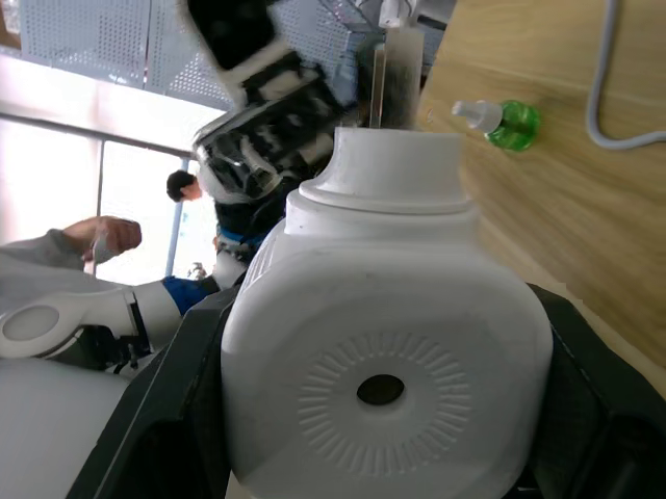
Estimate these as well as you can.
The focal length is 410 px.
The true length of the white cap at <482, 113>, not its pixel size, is 5 centimeters.
